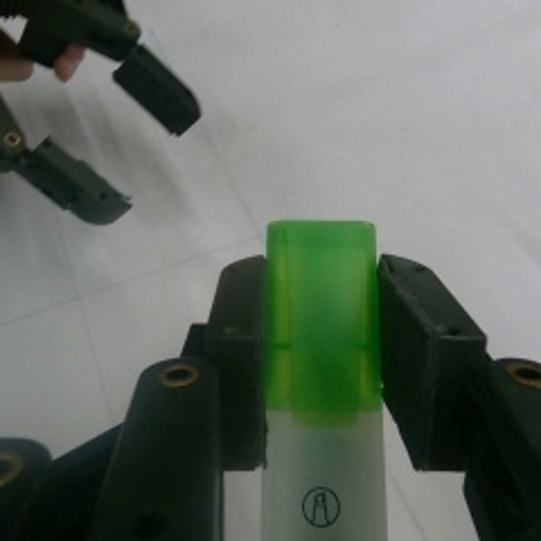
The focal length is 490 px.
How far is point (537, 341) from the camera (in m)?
0.222
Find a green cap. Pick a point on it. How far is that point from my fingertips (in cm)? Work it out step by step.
Where the fingertips would meet: pixel (317, 298), depth ≈ 11.2 cm
Green cap: pixel (323, 382), depth ≈ 8.0 cm
Forward = object depth - fingertip depth = 8.0 - 11.2 = -3.2 cm
Right of the fingertips ≈ -0.1 cm
Down from the fingertips ≈ 1.2 cm
Distance = √(forward² + right² + down²) = √((-3.2)² + (-0.1)² + 1.2²) = 3.4 cm
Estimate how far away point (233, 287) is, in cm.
8.6
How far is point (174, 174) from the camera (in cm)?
27.1
